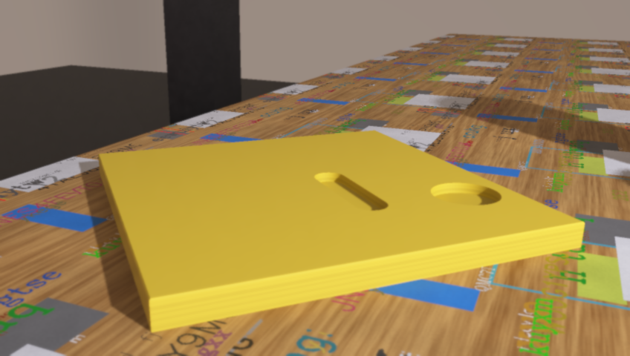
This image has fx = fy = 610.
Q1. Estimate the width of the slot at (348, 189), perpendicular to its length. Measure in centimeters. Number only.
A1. 1.6

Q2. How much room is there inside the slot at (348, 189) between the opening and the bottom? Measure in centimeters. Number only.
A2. 0.5

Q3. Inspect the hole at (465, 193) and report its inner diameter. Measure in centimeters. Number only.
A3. 3.3

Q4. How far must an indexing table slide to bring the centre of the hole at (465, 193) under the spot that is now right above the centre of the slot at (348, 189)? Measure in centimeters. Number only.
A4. 5.6

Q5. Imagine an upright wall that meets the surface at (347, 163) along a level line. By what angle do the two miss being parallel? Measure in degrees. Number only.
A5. 90

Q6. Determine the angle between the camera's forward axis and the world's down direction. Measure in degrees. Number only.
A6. 73

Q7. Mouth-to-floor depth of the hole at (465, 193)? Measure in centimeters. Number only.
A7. 0.5

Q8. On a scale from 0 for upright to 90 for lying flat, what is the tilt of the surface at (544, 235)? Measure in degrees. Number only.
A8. 0

